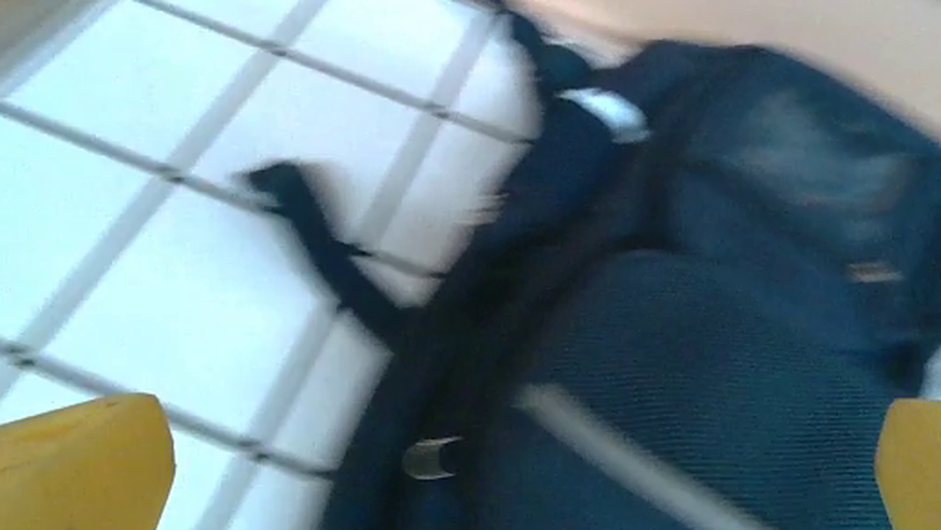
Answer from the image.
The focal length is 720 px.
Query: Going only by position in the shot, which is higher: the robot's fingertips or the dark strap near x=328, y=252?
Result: The dark strap near x=328, y=252.
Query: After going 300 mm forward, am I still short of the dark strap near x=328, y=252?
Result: No.
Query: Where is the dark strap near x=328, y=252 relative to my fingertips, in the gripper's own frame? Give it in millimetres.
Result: left 88 / down 106 / forward 210
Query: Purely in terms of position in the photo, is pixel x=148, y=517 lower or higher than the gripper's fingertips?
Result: Lower.
